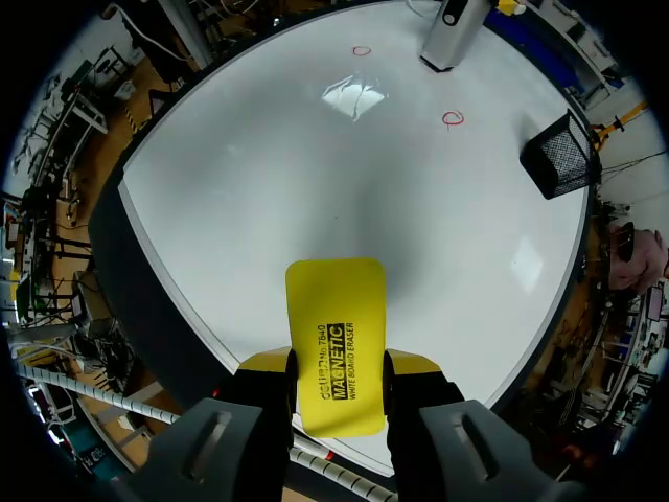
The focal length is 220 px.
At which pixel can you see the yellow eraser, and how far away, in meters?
(335,346), 0.098 meters

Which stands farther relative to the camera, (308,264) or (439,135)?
(439,135)

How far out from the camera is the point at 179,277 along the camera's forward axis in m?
0.18

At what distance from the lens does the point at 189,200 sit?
18.8 cm

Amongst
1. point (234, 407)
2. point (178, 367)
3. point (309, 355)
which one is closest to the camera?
point (234, 407)

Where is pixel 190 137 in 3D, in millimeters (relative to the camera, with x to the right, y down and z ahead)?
(-183, -145, 195)

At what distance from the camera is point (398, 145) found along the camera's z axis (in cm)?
19.3

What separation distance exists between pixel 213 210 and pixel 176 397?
232 mm

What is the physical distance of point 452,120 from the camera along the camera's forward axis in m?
0.20

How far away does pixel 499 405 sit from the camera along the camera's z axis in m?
0.17

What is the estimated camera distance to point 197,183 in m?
0.19

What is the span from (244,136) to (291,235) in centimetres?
12.5

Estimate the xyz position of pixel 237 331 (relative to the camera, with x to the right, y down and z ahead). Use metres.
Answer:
(-0.094, 0.069, 0.179)

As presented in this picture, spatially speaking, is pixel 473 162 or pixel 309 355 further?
pixel 473 162

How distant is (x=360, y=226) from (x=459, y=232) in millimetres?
96

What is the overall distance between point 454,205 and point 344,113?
0.477 feet

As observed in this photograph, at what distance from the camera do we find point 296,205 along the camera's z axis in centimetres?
18.8

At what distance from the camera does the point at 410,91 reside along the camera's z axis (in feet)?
0.65
